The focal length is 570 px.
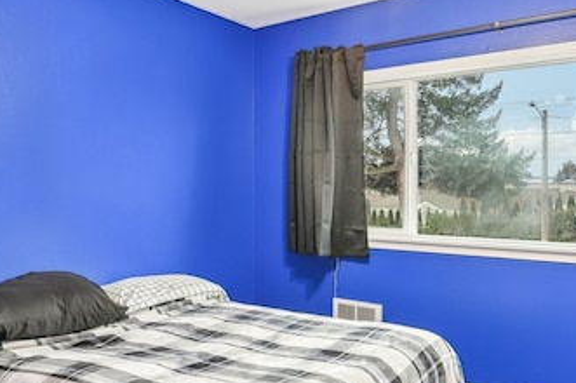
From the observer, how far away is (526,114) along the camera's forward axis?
3419mm

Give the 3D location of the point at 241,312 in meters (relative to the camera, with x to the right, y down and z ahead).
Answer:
(-0.25, 0.64, 3.00)

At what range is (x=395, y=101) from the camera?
155 inches

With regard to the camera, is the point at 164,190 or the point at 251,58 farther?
the point at 251,58

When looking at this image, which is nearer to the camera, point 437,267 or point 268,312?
point 268,312

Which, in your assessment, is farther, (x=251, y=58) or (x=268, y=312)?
(x=251, y=58)

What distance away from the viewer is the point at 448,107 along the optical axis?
372 centimetres

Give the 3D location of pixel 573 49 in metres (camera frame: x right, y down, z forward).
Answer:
(1.58, -0.78, 3.13)

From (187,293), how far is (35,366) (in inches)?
48.3

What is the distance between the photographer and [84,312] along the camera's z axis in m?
2.70

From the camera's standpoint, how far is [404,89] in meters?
3.86

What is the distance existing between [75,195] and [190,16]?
4.98ft

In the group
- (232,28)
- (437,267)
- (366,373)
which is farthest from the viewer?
(232,28)

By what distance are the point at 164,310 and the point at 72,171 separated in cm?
95

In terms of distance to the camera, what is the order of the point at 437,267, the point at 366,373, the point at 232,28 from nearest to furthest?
the point at 366,373
the point at 437,267
the point at 232,28

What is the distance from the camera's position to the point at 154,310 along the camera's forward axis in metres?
3.10

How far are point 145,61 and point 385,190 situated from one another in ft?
5.99

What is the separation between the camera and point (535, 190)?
3.39 meters

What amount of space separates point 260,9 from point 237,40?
1.30ft

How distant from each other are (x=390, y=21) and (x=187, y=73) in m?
1.43

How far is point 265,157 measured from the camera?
4457mm

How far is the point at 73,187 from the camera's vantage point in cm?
324

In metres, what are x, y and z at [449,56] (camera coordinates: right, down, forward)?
(1.02, -0.85, 3.58)
